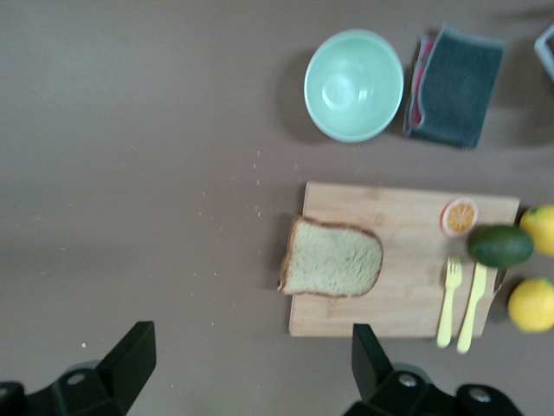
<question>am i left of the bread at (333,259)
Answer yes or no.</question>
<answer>yes</answer>
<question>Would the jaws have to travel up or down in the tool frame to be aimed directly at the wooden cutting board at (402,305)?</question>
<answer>down</answer>
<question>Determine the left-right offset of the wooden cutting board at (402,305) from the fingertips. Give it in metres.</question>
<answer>right 0.208 m</answer>
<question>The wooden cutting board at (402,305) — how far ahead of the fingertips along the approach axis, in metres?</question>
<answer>0.343 m</answer>
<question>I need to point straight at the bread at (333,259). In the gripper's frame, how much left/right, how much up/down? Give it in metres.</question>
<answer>right 0.090 m, down 0.045 m</answer>
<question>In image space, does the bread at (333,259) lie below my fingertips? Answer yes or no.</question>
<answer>no</answer>
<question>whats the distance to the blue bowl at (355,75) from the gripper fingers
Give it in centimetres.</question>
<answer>35.3 cm</answer>
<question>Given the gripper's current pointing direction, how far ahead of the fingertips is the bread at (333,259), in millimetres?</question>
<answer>299 mm</answer>
